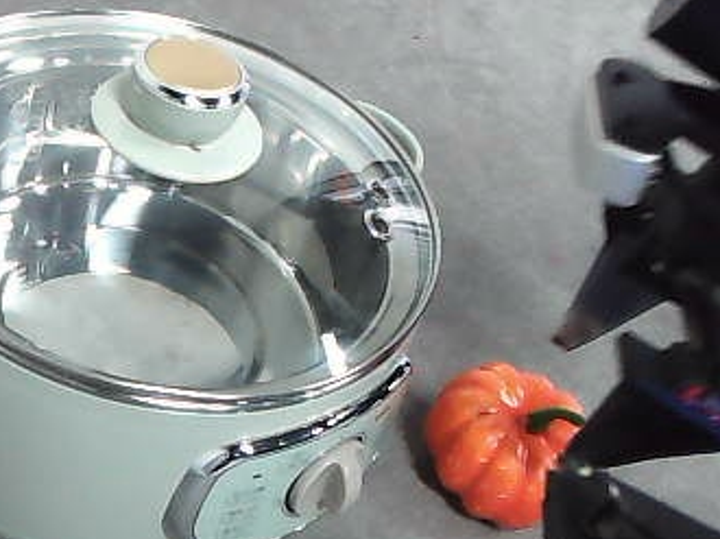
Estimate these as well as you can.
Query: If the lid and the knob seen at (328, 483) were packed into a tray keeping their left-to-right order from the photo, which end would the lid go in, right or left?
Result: Left.
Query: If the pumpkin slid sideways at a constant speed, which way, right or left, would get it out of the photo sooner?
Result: Right.
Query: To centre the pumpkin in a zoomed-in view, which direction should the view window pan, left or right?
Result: Right.
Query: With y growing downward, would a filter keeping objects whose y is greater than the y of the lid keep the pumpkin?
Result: Yes.
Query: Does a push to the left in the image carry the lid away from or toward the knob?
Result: Away from.
